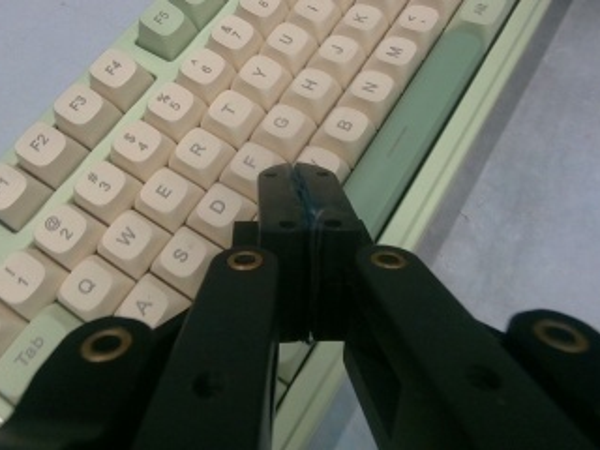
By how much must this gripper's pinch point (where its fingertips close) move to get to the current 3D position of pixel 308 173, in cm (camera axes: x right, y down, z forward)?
(0.5, -0.9, 0.1)

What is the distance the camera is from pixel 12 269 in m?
0.117

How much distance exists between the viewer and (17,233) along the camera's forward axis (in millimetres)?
129

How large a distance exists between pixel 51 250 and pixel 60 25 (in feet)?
0.515

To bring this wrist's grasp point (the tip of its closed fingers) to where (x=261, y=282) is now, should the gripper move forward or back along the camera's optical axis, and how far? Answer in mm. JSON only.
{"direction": "back", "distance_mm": 36}

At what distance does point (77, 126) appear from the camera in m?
0.136

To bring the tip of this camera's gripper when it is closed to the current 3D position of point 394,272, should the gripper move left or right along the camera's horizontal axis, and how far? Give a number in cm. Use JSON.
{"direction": "right", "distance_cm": 2.0}

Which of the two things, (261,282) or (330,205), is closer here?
(261,282)

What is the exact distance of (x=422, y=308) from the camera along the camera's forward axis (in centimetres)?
6.7

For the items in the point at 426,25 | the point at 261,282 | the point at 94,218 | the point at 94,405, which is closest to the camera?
the point at 94,405

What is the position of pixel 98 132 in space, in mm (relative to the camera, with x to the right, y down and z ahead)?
(-72, -33, 141)

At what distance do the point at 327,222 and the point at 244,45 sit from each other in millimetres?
97

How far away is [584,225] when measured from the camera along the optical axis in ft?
0.502

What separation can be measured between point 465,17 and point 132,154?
0.133 m

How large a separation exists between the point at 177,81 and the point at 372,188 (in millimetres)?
82

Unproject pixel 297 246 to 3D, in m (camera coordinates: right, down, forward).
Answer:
(-0.001, 0.004, 0.085)

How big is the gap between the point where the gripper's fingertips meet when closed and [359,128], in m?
0.048

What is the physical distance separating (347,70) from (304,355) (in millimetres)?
102

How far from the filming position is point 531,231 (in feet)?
0.502

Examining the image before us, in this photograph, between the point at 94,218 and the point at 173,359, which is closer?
the point at 173,359

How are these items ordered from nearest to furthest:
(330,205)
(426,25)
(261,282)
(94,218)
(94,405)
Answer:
1. (94,405)
2. (261,282)
3. (330,205)
4. (94,218)
5. (426,25)

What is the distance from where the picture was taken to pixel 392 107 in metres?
0.150

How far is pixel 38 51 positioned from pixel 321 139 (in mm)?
171

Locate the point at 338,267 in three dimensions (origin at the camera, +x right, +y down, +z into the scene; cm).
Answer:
(0.8, 0.9, 8.6)

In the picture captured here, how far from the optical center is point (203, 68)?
0.481 feet

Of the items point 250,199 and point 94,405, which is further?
point 250,199

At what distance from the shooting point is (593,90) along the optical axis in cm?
17.7
